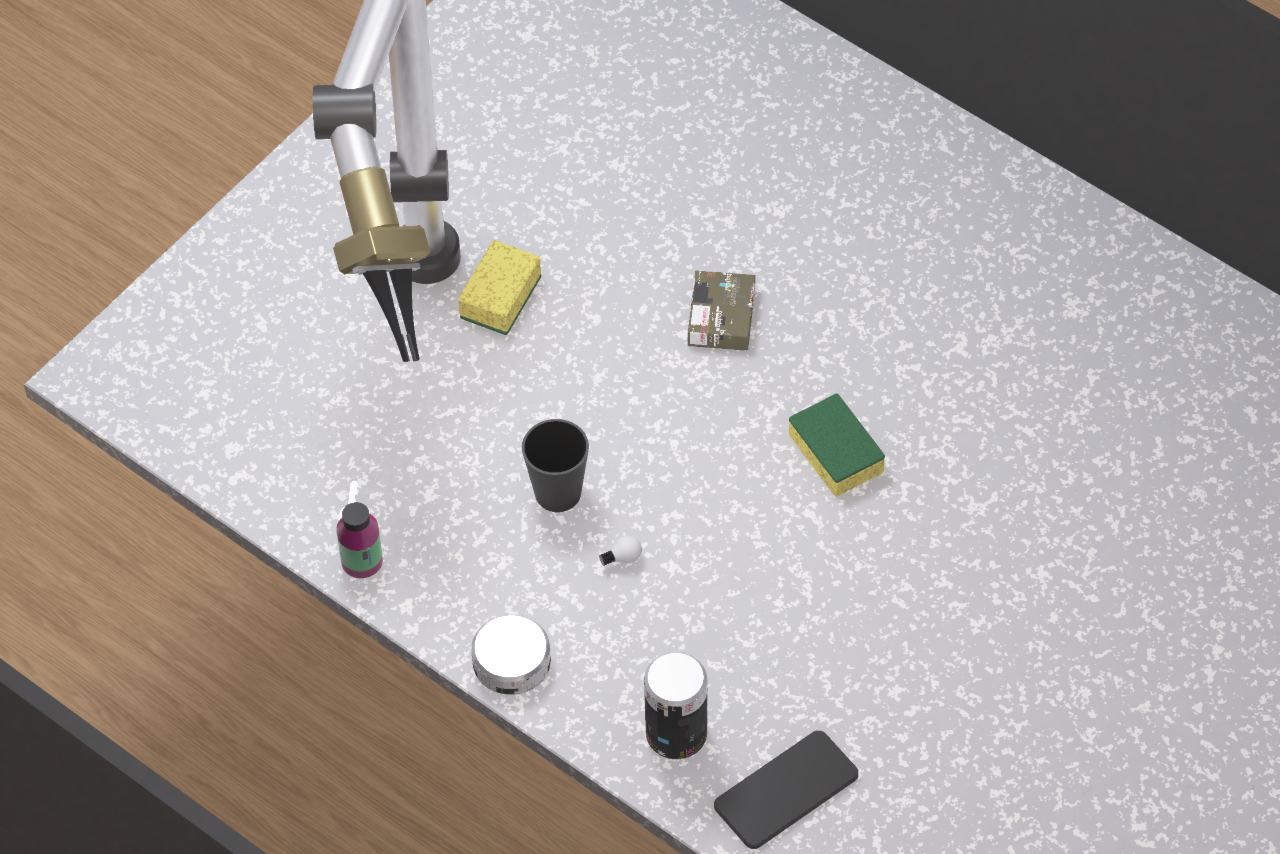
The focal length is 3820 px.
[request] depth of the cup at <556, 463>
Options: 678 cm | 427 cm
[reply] 427 cm
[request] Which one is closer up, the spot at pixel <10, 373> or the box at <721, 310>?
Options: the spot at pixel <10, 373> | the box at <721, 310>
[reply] the box at <721, 310>
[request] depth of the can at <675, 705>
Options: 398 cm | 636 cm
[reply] 398 cm
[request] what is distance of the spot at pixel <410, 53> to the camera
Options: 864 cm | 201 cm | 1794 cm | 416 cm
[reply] 416 cm
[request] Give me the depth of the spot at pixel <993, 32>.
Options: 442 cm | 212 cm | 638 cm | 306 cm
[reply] 442 cm
